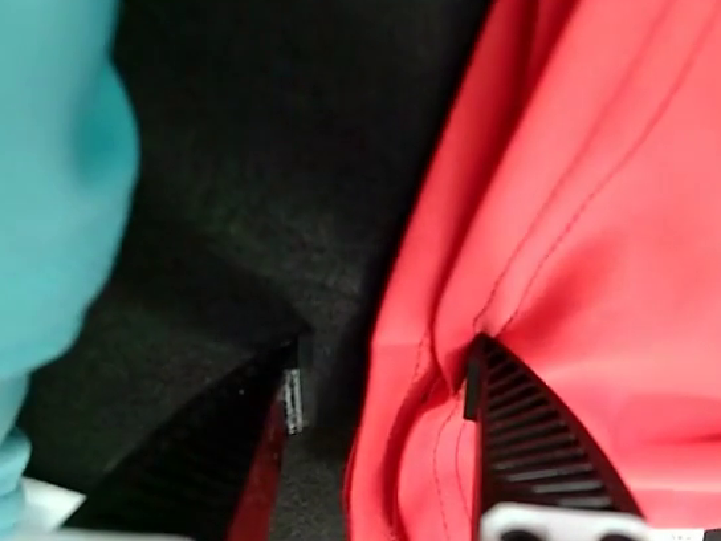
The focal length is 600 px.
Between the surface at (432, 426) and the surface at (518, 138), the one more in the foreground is the surface at (518, 138).
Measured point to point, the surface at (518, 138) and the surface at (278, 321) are 66 millimeters apart.
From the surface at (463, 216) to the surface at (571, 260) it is 28 millimeters.
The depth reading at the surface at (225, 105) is 116 millimeters.
